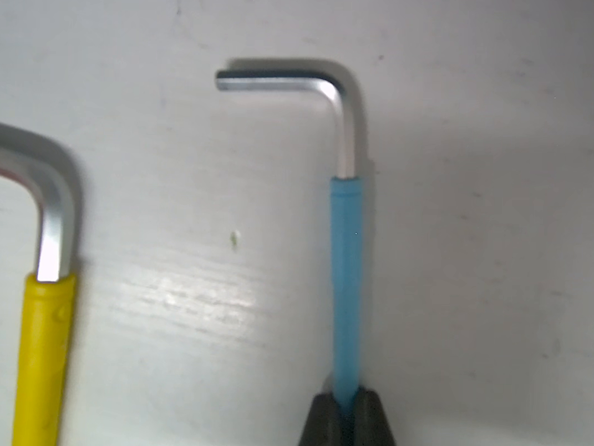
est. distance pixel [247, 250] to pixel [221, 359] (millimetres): 24
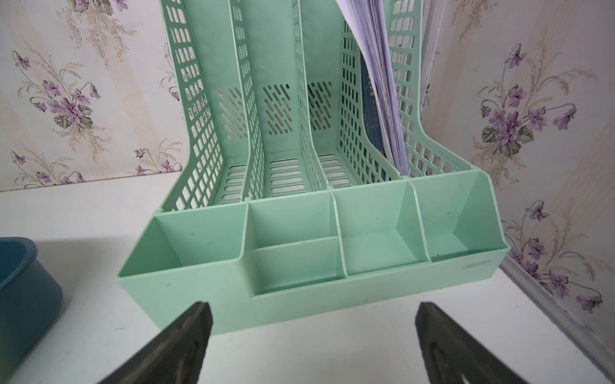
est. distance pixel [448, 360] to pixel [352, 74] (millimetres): 346
